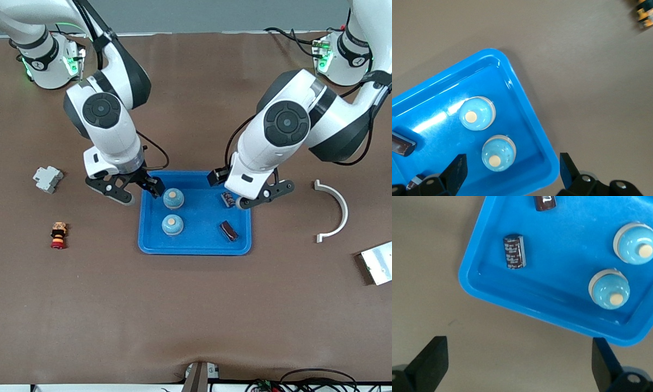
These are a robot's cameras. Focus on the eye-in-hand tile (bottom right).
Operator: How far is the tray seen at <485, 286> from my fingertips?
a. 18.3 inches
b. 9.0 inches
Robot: b
